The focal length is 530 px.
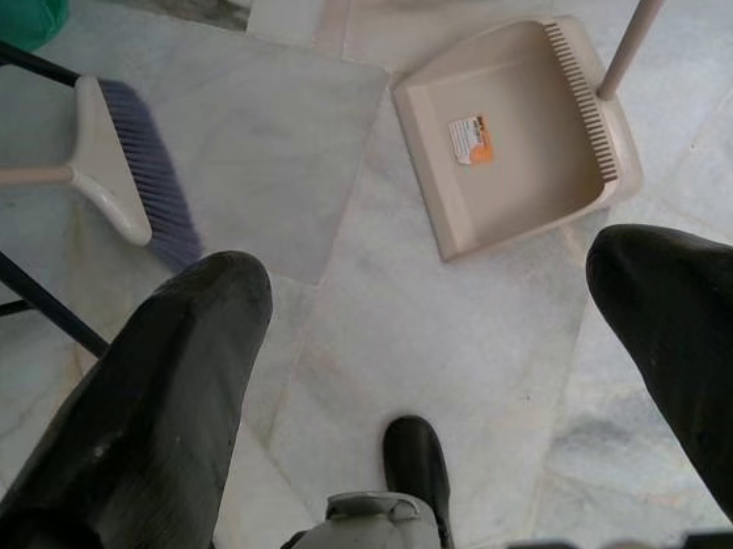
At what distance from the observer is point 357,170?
0.693 meters

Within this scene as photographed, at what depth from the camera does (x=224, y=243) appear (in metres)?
0.712

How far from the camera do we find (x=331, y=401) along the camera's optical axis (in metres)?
0.661

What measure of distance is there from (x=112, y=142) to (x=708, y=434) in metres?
0.704

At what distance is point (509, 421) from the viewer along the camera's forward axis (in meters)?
0.625

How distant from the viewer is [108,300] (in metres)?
0.730

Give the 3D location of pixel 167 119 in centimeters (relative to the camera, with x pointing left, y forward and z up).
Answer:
(28.5, 75.9, 22.2)

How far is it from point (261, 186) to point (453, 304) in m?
0.297

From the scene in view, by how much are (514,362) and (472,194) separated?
208 mm

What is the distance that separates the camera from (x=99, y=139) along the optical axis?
2.087 ft

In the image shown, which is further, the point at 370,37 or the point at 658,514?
the point at 370,37

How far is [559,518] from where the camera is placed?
60.5 cm

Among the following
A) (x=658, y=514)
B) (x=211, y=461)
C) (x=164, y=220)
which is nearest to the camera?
(x=211, y=461)

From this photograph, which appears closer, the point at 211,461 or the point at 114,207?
the point at 211,461

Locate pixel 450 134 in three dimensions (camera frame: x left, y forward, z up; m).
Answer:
(-0.107, 0.669, 0.178)

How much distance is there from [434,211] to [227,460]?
59.8cm

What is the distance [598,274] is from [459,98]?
0.618 meters

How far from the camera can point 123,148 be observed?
68.3 centimetres

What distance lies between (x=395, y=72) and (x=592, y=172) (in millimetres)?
289

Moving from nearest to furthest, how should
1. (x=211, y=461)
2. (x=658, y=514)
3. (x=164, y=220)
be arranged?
(x=211, y=461) < (x=658, y=514) < (x=164, y=220)

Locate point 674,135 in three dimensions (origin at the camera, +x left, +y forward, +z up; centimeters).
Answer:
(-37.4, 63.3, 16.9)

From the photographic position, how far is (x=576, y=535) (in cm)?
60.0

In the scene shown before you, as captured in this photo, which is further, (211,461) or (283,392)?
(283,392)
